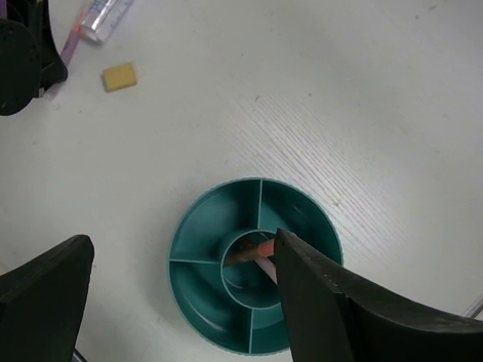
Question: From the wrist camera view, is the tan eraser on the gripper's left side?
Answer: yes

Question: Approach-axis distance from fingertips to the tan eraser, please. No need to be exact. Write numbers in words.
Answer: twenty-nine centimetres

